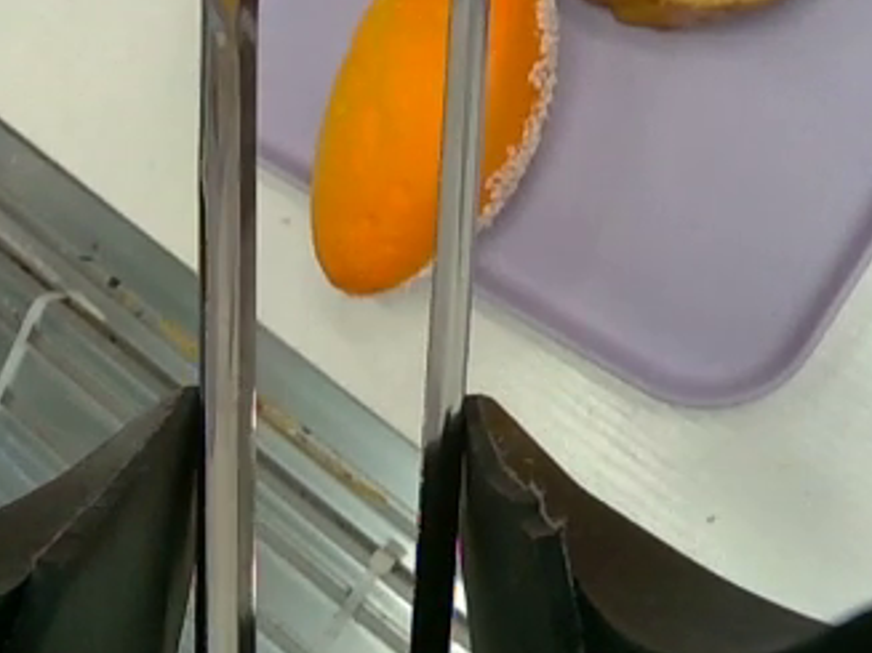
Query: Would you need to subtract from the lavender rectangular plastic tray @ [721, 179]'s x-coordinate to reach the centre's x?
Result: yes
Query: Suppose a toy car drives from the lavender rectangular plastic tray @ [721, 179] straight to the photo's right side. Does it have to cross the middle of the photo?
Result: no
